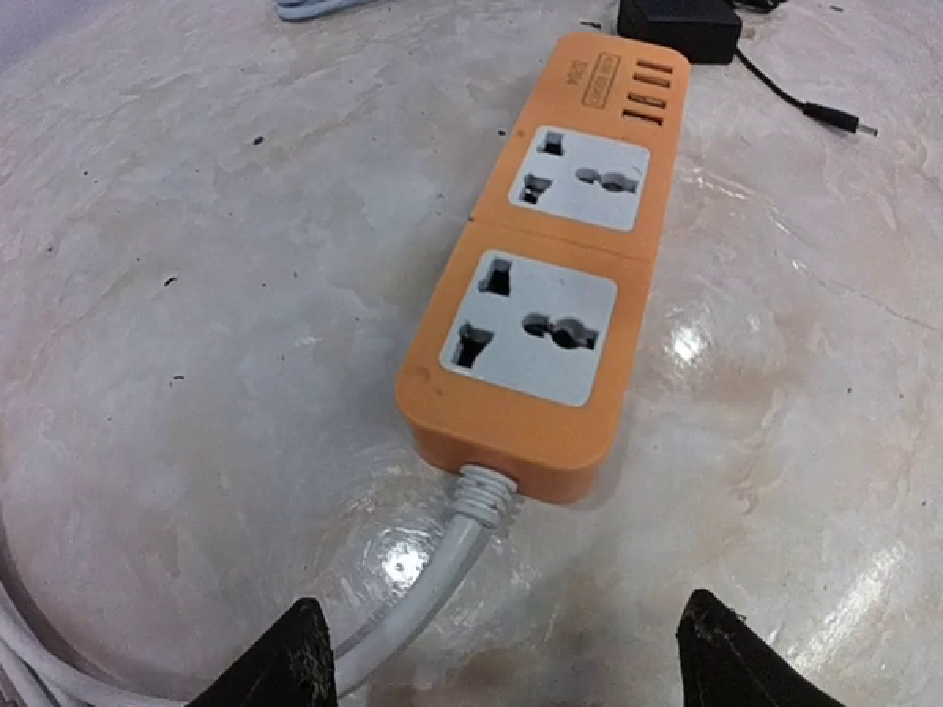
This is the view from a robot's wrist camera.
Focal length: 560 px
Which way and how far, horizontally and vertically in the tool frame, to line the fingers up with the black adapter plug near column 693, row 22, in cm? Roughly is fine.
9cm right; 12cm up
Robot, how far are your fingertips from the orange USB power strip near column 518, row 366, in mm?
54mm
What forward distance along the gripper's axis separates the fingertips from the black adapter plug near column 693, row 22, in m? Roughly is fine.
0.18m
